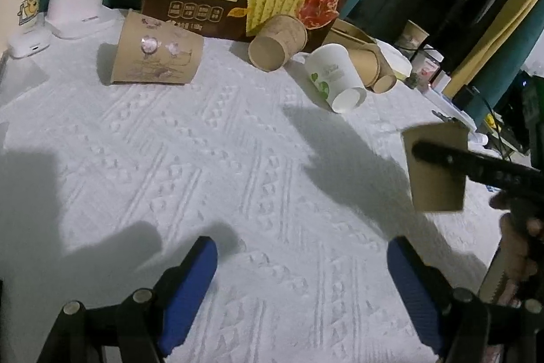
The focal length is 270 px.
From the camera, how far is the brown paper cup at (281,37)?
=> 330 mm
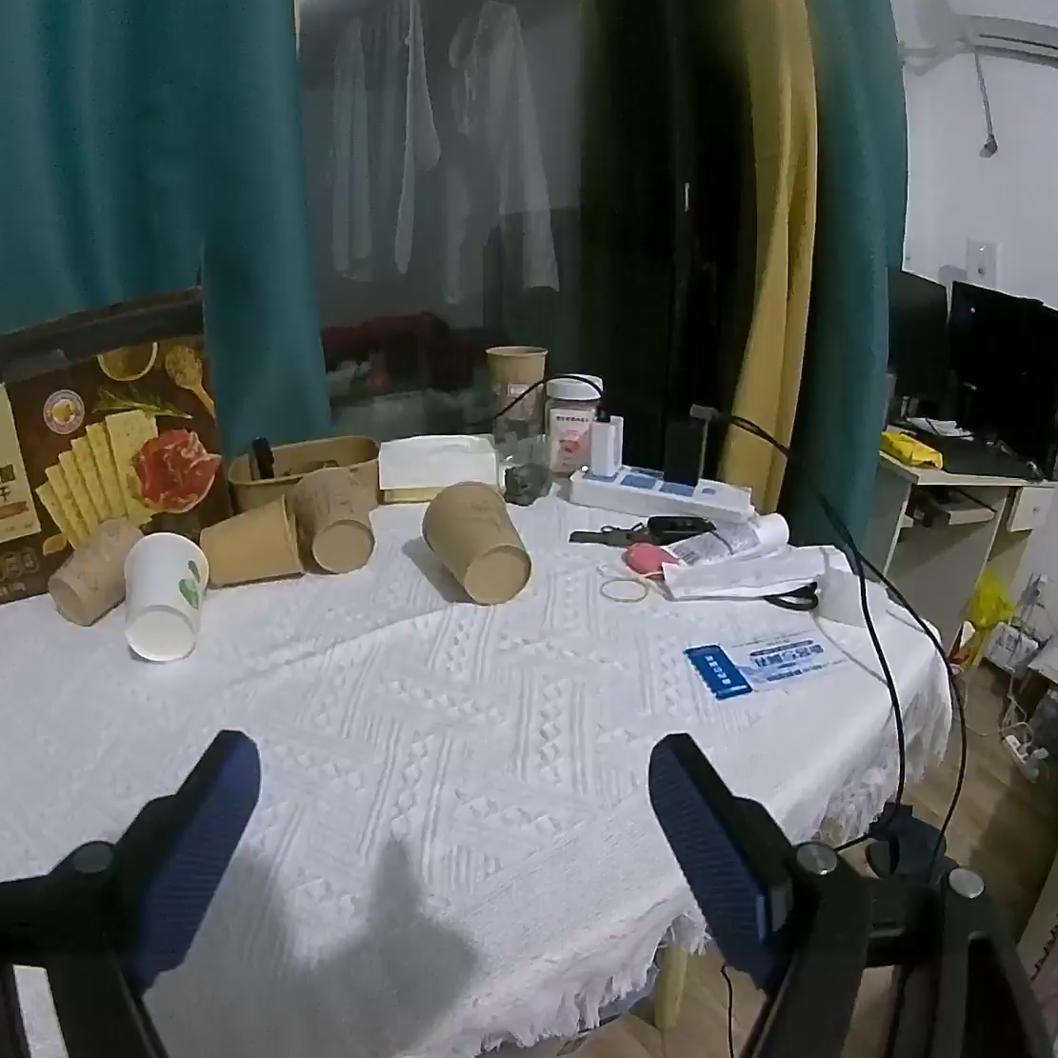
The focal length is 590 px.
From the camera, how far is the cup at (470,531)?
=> 436 mm
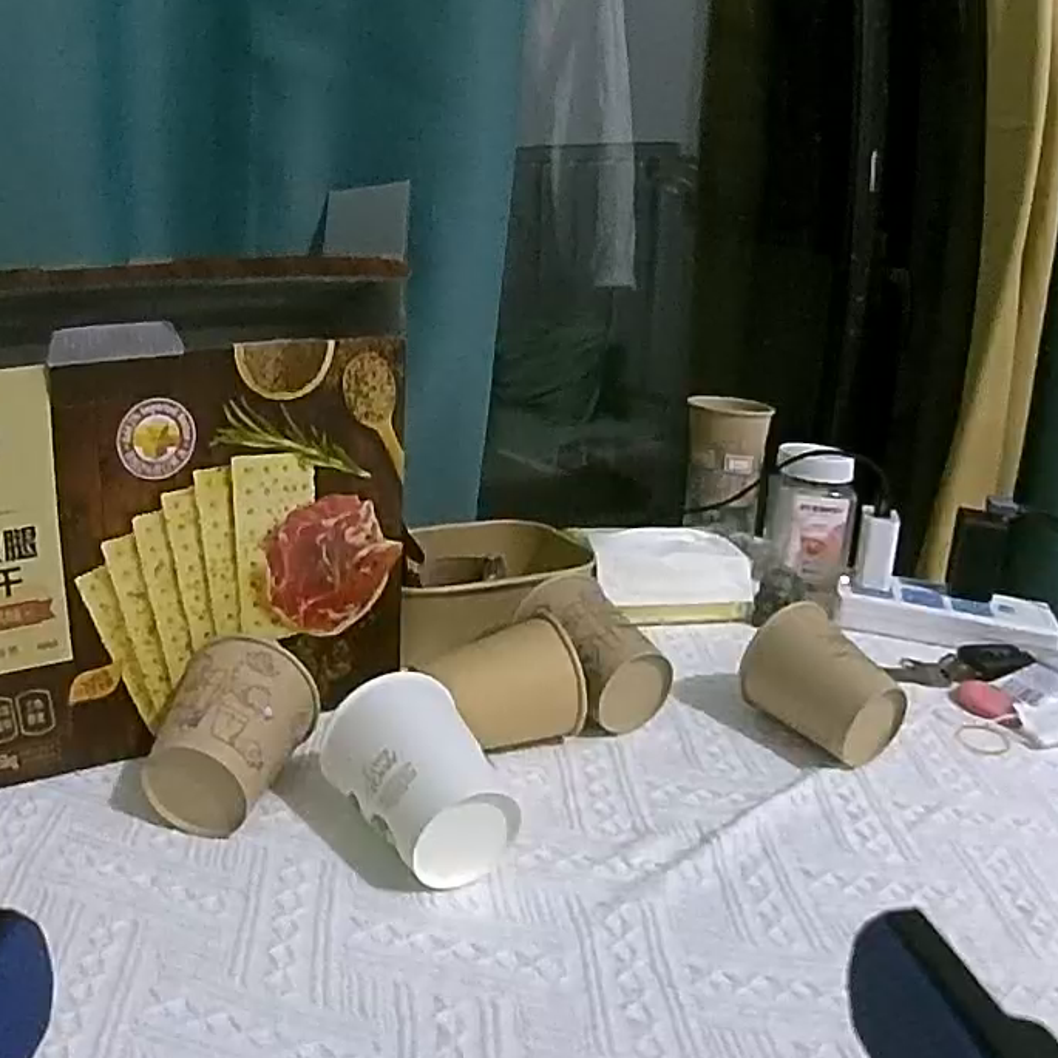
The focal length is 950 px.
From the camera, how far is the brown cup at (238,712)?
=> 435 mm
